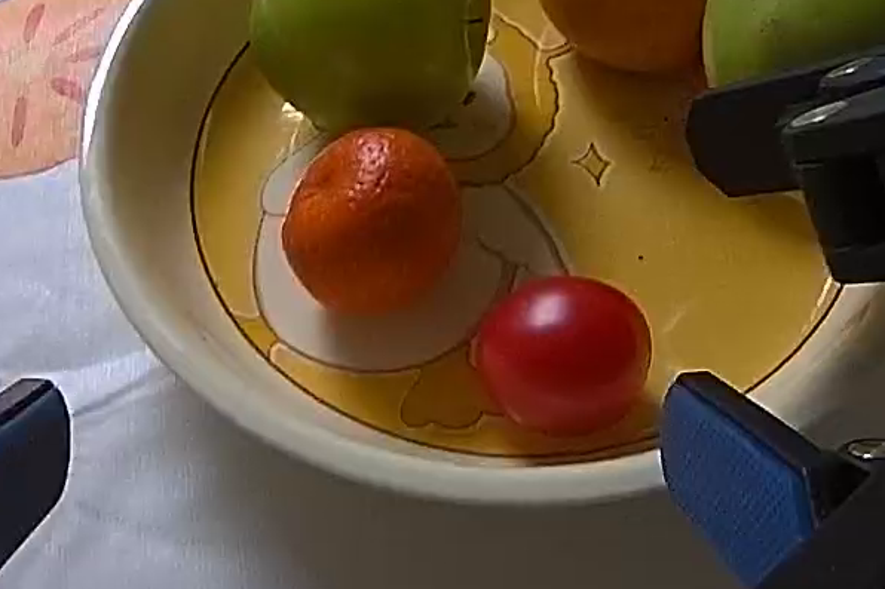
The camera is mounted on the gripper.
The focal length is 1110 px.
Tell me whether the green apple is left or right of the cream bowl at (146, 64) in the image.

Right.

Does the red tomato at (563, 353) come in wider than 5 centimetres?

Nope.

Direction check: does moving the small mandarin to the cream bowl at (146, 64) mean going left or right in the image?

Left.

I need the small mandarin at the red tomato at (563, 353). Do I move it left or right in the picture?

Right.

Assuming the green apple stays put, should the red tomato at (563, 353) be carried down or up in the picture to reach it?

Up.

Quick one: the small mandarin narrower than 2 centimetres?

Nope.

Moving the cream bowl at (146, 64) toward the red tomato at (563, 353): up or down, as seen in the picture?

Down.

